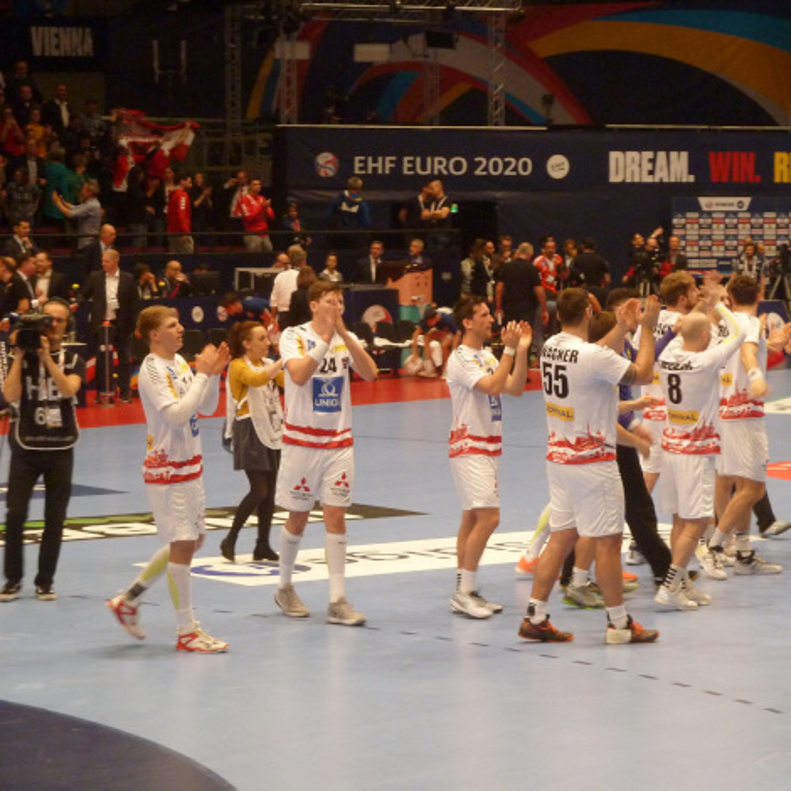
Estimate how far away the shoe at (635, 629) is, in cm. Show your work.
Edge pixels: (605, 635), (659, 633)
True size parallel to the image plane: about 29.9 cm
Apparent size = sqrt((659 - 605)^2 + (635 - 633)^2) = 54 px
Focal length: about 3230 px
Distance from the camera = focal length * true size / apparent size = 3230 * 29.9 / 54 = 1788.5 cm
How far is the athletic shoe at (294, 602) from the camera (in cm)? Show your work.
Edge pixels: (279, 586), (300, 618)
True size parallel to the image plane: about 22.1 cm
Apparent size = sqrt((300 - 279)^2 + (618 - 586)^2) = 38 px
Distance from the camera = focal length * true size / apparent size = 3230 * 22.1 / 38 = 1878.5 cm
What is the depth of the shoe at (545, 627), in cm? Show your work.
Edge pixels: (518, 634), (573, 634)
True size parallel to the image plane: about 31.2 cm
Apparent size = 573 - 518 = 55 px
Distance from the camera = focal length * true size / apparent size = 3230 * 31.2 / 55 = 1832.3 cm
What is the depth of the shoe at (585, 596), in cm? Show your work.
Edge pixels: (562, 599), (602, 599)
True size parallel to the image plane: about 23.8 cm
Apparent size = 602 - 562 = 40 px
Distance from the camera = focal length * true size / apparent size = 3230 * 23.8 / 40 = 1921.8 cm
